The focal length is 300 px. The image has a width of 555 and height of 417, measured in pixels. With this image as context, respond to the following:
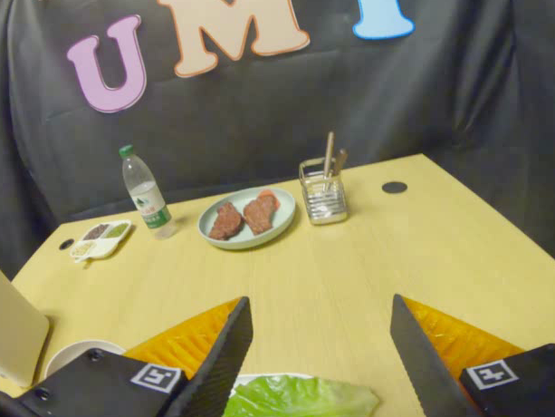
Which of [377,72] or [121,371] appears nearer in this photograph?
[121,371]

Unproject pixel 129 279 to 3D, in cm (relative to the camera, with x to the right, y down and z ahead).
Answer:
(-31.2, 17.0, 54.5)

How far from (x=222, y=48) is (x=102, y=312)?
775 mm

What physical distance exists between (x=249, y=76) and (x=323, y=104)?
23.1 centimetres

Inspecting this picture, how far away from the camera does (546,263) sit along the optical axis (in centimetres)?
30.8

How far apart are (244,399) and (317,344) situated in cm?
12.5

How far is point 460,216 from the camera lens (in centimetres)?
48.3

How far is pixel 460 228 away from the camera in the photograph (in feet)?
1.481

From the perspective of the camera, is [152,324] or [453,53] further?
[453,53]

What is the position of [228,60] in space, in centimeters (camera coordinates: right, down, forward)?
(-15.2, -46.0, 71.9)

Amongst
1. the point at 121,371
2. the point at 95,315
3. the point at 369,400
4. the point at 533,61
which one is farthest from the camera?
the point at 533,61

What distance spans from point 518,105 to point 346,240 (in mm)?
785

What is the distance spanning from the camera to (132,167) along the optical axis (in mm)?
583

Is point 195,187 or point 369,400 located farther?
point 195,187

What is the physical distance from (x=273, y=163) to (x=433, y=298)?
0.650 metres

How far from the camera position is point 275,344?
0.354 m

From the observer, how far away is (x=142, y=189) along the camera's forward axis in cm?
60.5

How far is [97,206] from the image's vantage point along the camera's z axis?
958 millimetres

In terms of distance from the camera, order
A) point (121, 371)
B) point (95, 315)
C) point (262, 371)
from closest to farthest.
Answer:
point (121, 371) < point (262, 371) < point (95, 315)

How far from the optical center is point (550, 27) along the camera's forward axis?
39.8cm

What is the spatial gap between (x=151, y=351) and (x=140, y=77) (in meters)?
0.895

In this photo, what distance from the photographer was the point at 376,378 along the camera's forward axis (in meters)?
0.271

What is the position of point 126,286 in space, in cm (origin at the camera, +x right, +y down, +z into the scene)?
(-31.1, 18.0, 52.7)
